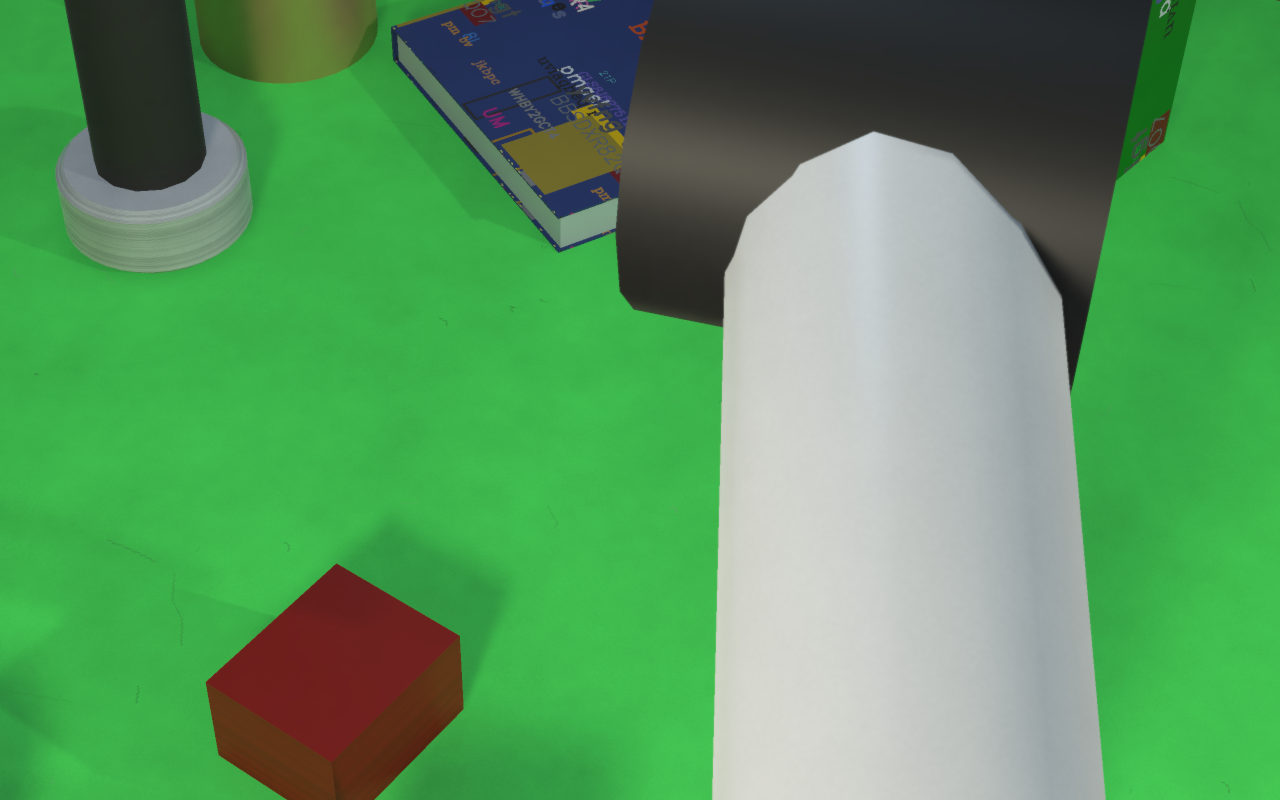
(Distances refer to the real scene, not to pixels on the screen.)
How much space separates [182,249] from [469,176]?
0.140m

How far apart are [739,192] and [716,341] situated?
0.640m

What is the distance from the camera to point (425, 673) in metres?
0.782

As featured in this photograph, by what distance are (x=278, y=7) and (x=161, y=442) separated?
9.77 inches

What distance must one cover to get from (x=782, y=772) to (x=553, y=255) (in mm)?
745

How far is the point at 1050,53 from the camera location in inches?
12.49

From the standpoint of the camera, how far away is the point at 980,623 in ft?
0.893

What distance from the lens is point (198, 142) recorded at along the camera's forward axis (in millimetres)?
978

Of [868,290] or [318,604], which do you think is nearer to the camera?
[868,290]

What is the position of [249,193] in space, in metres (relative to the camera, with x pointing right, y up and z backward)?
(-0.173, 0.091, -1.005)

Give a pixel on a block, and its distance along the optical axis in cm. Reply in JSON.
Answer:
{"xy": [337, 692], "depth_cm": 77.3}

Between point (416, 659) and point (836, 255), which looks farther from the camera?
point (416, 659)

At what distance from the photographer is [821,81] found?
1.047 feet

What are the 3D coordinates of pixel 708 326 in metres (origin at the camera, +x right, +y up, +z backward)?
(0.029, 0.031, -0.971)

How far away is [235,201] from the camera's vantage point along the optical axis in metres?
0.987

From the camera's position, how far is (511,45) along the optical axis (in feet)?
3.546

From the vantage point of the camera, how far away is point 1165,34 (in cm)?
100.7

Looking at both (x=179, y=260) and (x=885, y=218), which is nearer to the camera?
(x=885, y=218)
